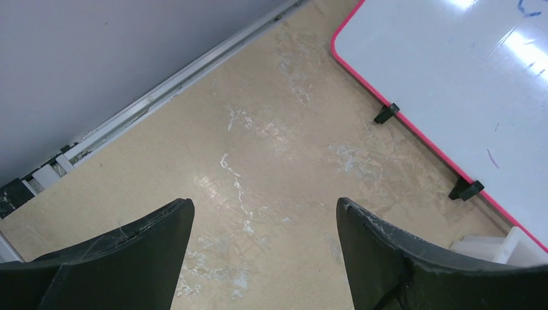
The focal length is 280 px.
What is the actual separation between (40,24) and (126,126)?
0.503ft

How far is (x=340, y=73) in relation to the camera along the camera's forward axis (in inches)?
16.27

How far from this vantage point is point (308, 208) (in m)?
0.359

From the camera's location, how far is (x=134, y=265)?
0.086 m

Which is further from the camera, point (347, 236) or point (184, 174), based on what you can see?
point (184, 174)

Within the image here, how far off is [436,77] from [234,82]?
0.867 ft

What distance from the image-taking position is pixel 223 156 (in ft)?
1.172

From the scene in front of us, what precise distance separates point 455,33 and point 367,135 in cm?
16.1

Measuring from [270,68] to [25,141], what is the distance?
1.011ft

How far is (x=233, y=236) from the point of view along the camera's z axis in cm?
33.6

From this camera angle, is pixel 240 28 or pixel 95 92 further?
pixel 240 28

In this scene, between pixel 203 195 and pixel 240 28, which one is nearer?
pixel 203 195

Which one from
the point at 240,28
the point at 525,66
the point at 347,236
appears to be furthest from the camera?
the point at 240,28

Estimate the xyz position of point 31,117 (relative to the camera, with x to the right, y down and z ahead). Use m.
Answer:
(-0.264, -0.043, 0.295)

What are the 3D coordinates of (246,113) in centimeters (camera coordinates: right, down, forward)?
(-4.3, -6.0, 37.6)

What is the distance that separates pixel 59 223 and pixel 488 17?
21.33 inches

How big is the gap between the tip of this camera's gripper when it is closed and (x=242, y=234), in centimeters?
20.5

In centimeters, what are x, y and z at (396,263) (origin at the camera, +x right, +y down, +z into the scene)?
(3.3, 2.9, 7.6)

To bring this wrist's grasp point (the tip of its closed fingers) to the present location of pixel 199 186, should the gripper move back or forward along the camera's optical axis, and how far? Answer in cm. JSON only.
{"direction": "forward", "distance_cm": 19.5}

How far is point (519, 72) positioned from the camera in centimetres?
31.7

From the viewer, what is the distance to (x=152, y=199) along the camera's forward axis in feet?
1.087

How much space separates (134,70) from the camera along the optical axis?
0.351 meters

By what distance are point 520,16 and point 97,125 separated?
1.738ft

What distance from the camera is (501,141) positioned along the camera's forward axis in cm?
34.3

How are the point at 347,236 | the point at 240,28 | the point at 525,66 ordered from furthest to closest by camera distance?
the point at 240,28, the point at 525,66, the point at 347,236

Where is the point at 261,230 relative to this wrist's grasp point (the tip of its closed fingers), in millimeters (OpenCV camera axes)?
(-13, 65, 195)

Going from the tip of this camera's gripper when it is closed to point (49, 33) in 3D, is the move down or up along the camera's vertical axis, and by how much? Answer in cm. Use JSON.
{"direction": "up", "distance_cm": 13.4}
